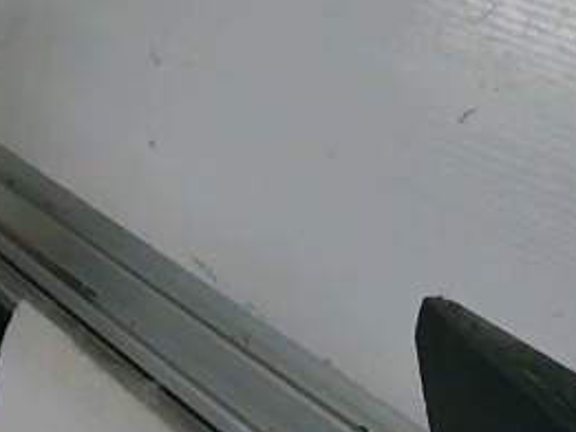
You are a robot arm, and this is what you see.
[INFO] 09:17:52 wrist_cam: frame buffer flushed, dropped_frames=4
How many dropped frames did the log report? The log reported 4 dropped frames.
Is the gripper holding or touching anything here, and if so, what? The gripper doesn't appear to be holding anything.
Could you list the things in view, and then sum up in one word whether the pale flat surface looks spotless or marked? Marked
Along the viewing direction, how far away is the rail seen at column 137, row 300? around 418 mm
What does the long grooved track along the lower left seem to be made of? Metal, possibly aluminum
Depth estimate for the spot at column 435, row 371, please. around 141 mm
